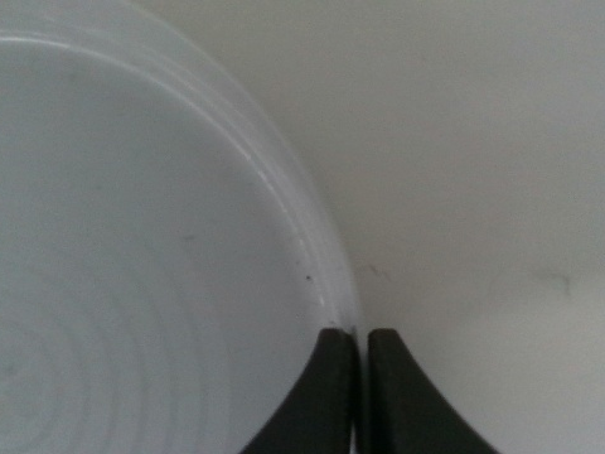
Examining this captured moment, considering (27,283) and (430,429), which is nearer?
(430,429)

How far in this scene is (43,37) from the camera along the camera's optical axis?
143 millimetres

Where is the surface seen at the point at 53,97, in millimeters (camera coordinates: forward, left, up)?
(141, 60, 31)

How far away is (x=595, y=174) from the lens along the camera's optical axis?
134 mm

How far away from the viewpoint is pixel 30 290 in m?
0.14

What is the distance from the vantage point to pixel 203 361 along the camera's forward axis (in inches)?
5.56

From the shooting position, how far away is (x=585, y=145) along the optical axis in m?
0.13

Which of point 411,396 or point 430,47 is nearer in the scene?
point 411,396

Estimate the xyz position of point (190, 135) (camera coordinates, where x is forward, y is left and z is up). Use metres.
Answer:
(0.138, 0.027, 0.022)

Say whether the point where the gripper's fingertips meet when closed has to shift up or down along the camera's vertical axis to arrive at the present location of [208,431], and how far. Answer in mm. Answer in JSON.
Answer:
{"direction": "down", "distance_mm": 19}

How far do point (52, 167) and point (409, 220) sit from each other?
88 millimetres

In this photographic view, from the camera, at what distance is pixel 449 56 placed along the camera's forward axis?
0.14 metres

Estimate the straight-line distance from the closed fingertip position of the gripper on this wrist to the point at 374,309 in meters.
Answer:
0.03

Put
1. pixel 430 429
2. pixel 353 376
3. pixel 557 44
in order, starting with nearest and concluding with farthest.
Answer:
pixel 430 429, pixel 353 376, pixel 557 44

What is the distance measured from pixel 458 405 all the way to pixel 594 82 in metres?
0.09

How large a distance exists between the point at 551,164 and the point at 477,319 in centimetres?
4.2

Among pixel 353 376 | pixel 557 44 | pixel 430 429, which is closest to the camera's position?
pixel 430 429

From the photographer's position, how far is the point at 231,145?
0.453ft

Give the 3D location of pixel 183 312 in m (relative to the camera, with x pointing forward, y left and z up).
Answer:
(0.141, 0.029, -0.021)

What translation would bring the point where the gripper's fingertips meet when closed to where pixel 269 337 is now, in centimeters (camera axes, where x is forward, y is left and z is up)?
(2.1, 1.9, 0.5)

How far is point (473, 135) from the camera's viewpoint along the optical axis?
0.14 meters

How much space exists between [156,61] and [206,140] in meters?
0.02

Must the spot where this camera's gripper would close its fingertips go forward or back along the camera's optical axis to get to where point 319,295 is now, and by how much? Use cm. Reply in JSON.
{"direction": "forward", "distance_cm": 2.0}

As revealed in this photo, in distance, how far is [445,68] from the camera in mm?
136

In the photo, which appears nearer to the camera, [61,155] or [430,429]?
[430,429]

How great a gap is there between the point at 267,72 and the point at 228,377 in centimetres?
7.5
